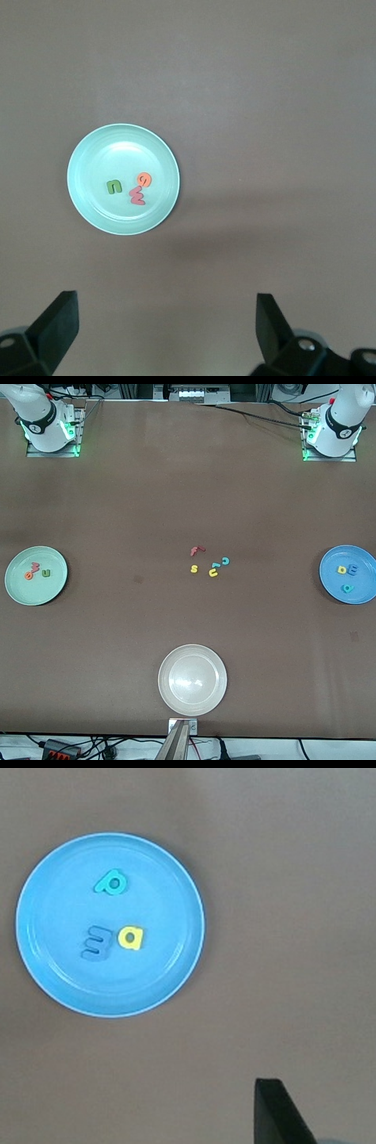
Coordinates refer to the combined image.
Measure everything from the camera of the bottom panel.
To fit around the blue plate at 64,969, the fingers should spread 20.0 centimetres.
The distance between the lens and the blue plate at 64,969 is 57.3 centimetres.
